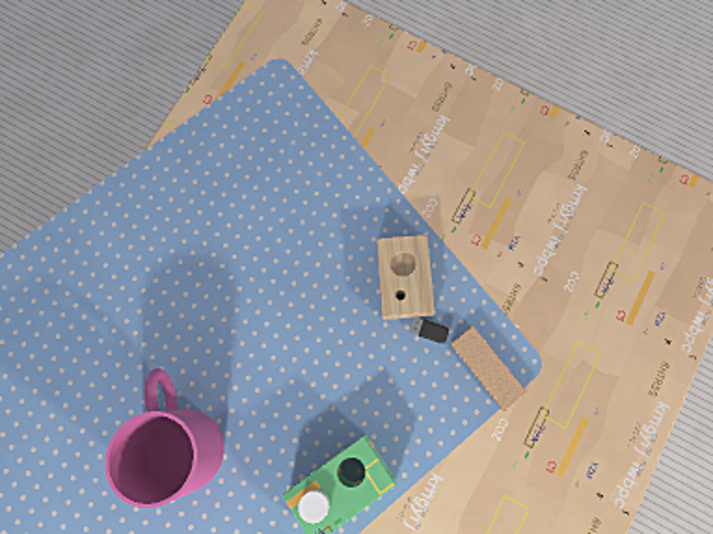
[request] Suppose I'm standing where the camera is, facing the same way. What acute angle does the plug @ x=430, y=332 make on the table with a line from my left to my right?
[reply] About 20°.
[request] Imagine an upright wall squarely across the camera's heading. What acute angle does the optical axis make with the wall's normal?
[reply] About 79°.
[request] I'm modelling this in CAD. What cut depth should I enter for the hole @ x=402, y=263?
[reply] About 0.008 metres.
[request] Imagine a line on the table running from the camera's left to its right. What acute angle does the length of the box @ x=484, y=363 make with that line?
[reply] About 52°.
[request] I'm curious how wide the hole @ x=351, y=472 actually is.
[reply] About 0.024 metres.
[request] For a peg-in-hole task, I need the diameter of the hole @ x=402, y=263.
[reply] About 0.024 metres.
